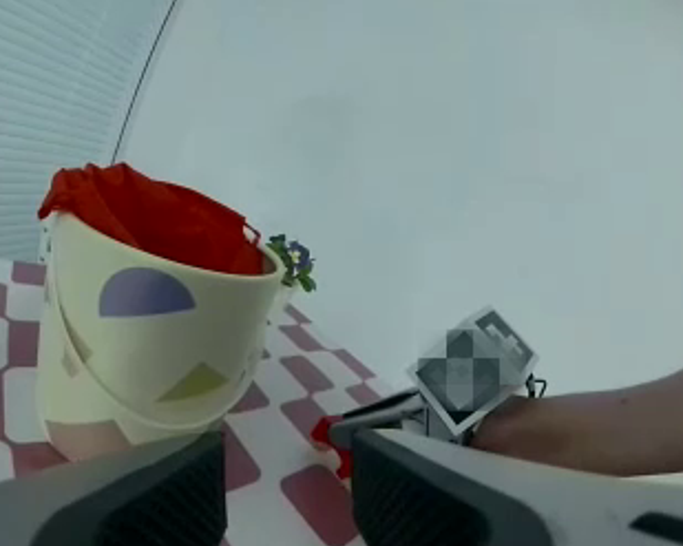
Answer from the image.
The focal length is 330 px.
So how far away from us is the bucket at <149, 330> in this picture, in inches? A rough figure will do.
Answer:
Somewhere near 7 in.
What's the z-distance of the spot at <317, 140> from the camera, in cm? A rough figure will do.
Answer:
The spot at <317, 140> sits about 91 cm away.
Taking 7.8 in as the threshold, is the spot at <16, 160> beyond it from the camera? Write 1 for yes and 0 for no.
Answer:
1
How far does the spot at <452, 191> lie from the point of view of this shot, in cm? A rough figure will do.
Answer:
Around 92 cm.
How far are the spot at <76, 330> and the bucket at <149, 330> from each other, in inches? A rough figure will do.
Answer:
Straight line: 2 in.
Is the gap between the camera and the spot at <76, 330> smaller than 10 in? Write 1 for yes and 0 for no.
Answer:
1
